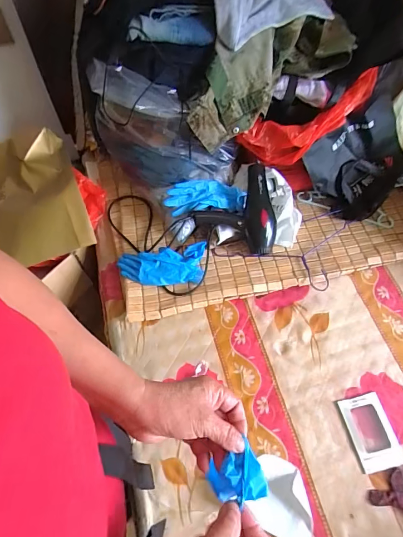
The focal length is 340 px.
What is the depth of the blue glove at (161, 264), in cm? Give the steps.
Endpoints: (117, 264), (205, 249)
Physical size ≈ 22.7 cm
Apparent size = √((205 - 117)² + (264 - 249)²) = 89 px
Distance = focal length × physical size / apparent size = 340 × 22.7 / 89 = 86.7 cm
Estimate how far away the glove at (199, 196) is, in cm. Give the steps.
Endpoints: (163, 200), (246, 193)
Physical size ≈ 21.6 cm
Apparent size = √((246 - 163)² + (200 - 193)²) = 83 px
Distance = focal length × physical size / apparent size = 340 × 21.6 / 83 = 88.5 cm
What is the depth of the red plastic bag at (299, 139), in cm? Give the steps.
Endpoints: (237, 141), (378, 76)
Physical size ≈ 37.9 cm
Apparent size = √((378 - 237)² + (141 - 76)²) = 155 px
Distance = focal length × physical size / apparent size = 340 × 37.9 / 155 = 83.1 cm
